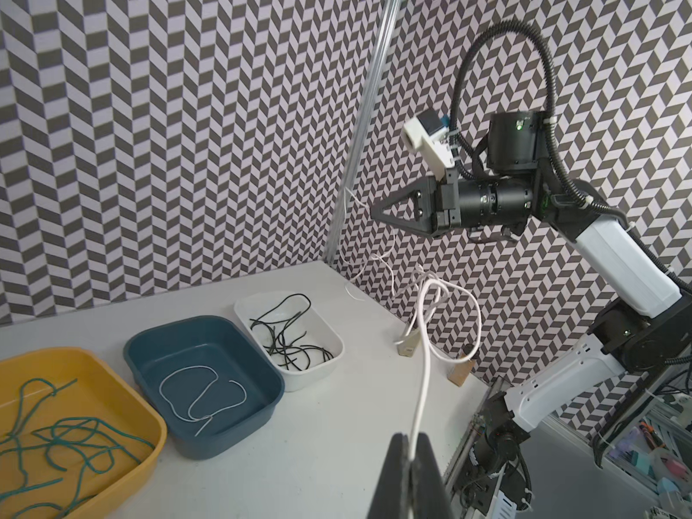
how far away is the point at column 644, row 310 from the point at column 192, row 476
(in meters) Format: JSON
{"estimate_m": 0.677}
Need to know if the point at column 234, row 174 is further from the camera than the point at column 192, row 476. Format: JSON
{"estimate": true}
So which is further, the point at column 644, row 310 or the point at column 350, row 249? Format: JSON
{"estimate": "point at column 350, row 249"}
